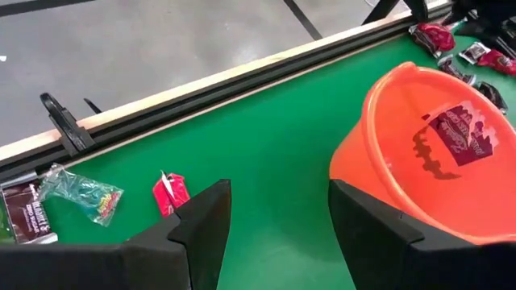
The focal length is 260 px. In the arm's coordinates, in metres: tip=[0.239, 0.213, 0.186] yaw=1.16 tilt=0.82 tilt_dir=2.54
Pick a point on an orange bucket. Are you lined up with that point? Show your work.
Orange bucket: at (427, 162)
Where the gripper would land if lowered vertically: (234, 242)
Offset right in the image ≈ 0.225 m
Offset up in the image ≈ 0.092 m
Image right, in the arm's axes = (cos(yaw), sin(yaw)) = (cos(1.16), sin(1.16)) = (0.399, 0.917)
Image up, in the arm's axes = (-sin(yaw), cos(yaw)) = (-0.917, 0.399)
Move = offset right * image right + offset up * image up = 0.225 * (0.399, 0.917) + 0.092 * (-0.917, 0.399) = (0.005, 0.243) m
Goal = tip + move = (0.239, 0.213) + (0.005, 0.243) = (0.244, 0.456) m
Length of the move = sqrt(0.005^2 + 0.243^2) = 0.243 m
Lined up (within 0.02 m)? 0.243 >= 0.02, so no
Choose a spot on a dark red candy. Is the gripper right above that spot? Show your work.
Dark red candy: at (459, 133)
Where the gripper would land if lowered vertically: (234, 242)
Offset right in the image ≈ 0.229 m
Offset up in the image ≈ 0.106 m
Image right, in the arm's axes = (cos(yaw), sin(yaw)) = (cos(1.16), sin(1.16)) = (0.399, 0.917)
Image up, in the arm's axes = (-sin(yaw), cos(yaw)) = (-0.917, 0.399)
Move = offset right * image right + offset up * image up = 0.229 * (0.399, 0.917) + 0.106 * (-0.917, 0.399) = (-0.006, 0.252) m
Goal = tip + move = (0.239, 0.213) + (-0.006, 0.252) = (0.233, 0.465) m
Length of the move = sqrt((-0.006)^2 + 0.252^2) = 0.252 m
Lined up (within 0.02 m)? 0.252 >= 0.02, so no
